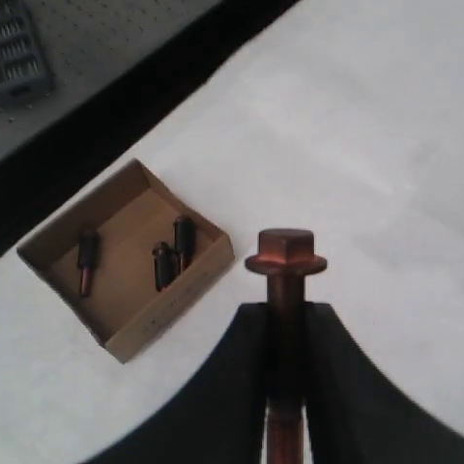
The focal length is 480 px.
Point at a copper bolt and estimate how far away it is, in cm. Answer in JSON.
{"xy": [285, 258], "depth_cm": 10.9}
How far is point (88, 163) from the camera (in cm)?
58.2
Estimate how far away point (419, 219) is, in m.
0.517
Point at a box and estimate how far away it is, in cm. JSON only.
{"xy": [180, 294], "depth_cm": 45.6}
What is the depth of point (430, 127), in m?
0.577
